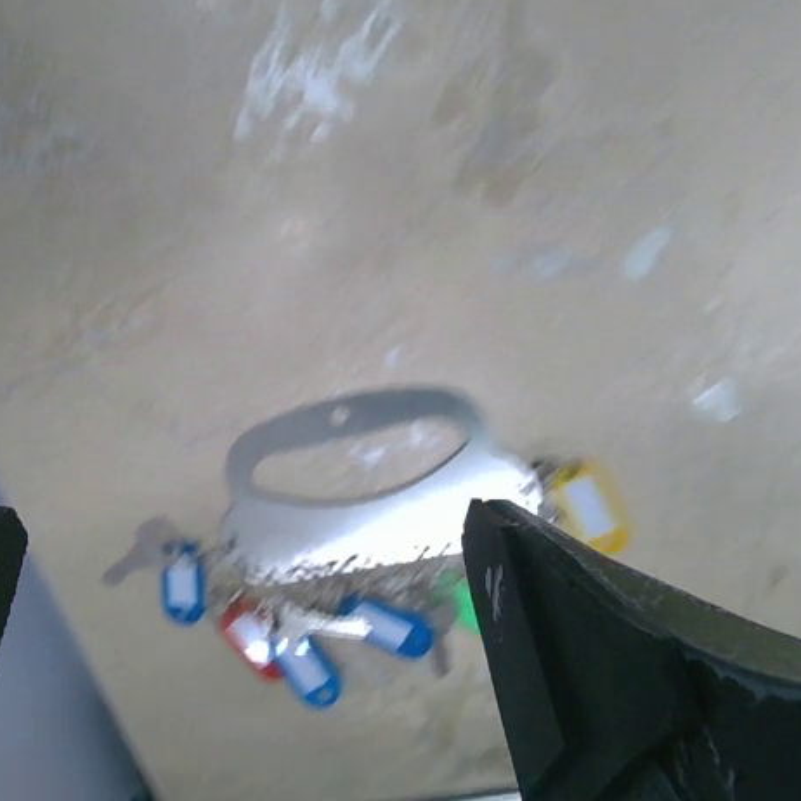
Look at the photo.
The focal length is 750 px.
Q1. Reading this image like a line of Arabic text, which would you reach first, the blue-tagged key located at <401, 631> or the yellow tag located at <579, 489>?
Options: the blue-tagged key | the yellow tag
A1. the yellow tag

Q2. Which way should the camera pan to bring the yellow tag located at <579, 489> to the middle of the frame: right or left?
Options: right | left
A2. right

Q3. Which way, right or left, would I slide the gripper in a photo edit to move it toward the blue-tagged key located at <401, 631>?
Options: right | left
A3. right

